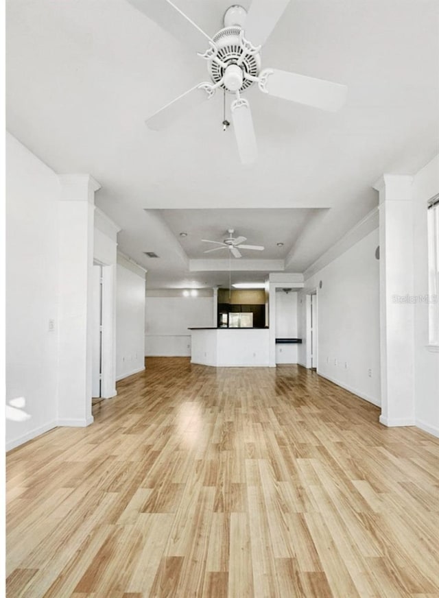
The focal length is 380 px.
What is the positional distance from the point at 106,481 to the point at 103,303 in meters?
3.29

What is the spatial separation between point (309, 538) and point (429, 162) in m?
3.29

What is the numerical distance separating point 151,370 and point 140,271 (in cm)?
233

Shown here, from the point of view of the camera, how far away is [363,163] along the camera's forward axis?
355cm

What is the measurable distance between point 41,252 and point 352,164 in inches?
118

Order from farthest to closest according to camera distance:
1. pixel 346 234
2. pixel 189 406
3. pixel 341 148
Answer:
pixel 346 234
pixel 189 406
pixel 341 148

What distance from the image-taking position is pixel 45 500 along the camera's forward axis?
2.12 meters

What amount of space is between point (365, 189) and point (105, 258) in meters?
3.40

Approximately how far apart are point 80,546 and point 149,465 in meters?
1.02

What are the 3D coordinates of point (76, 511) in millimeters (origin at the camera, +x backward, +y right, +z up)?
(-2000, -745, -1106)

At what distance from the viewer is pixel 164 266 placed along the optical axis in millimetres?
8805

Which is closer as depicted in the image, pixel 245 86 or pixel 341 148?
pixel 245 86

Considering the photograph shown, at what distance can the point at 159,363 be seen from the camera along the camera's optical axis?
11000 mm

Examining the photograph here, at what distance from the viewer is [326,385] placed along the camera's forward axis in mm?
6508

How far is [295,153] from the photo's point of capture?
3381mm

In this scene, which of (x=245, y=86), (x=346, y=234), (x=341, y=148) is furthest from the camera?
(x=346, y=234)

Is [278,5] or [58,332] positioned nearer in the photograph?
[278,5]

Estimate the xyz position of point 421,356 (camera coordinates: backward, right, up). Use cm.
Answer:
(-366, 192, -55)

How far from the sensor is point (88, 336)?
387 cm

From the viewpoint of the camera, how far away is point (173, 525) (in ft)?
6.10

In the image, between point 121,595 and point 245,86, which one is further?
point 245,86

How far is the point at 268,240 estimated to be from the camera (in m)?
7.39

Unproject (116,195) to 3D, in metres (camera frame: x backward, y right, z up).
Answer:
(-4.40, -1.18, 1.18)
